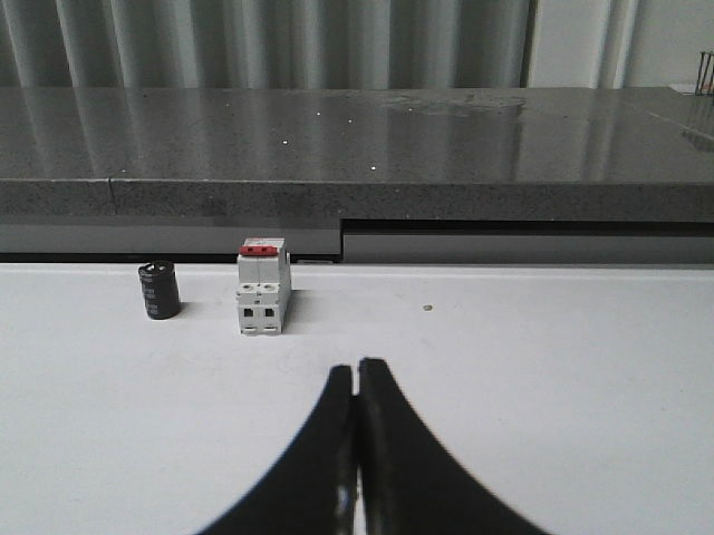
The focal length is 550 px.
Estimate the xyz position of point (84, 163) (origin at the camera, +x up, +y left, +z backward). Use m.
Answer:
(0.099, 0.291, -0.598)

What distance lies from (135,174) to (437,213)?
0.308 m

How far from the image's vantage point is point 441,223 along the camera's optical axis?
0.579 meters

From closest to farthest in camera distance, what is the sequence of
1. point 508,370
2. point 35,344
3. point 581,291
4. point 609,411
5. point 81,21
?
point 609,411 < point 508,370 < point 35,344 < point 581,291 < point 81,21

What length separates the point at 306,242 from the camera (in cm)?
57.9

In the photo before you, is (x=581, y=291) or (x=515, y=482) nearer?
(x=515, y=482)

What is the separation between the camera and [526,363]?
1.425 feet

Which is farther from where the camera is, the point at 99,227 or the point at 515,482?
the point at 99,227

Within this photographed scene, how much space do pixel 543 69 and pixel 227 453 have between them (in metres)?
0.972

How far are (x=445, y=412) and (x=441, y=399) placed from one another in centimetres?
1.4

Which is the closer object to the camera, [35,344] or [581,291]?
[35,344]

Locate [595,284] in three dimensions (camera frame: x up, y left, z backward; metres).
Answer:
(-0.030, -0.241, -0.550)

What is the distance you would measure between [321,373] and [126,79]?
0.880 m

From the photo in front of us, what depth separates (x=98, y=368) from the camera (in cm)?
43.5

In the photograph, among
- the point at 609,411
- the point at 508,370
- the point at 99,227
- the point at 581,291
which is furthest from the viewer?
the point at 99,227

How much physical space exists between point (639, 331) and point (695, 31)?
2.758ft

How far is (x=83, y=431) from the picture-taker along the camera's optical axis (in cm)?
37.1

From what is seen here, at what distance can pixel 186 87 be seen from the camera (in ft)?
3.560

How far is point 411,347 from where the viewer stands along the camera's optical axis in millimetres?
457

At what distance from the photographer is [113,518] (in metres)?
0.310

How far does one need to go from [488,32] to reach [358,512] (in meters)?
1.104

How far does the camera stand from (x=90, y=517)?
0.311 metres

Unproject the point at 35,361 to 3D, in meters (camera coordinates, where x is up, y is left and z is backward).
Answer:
(-0.086, 0.255, -0.444)
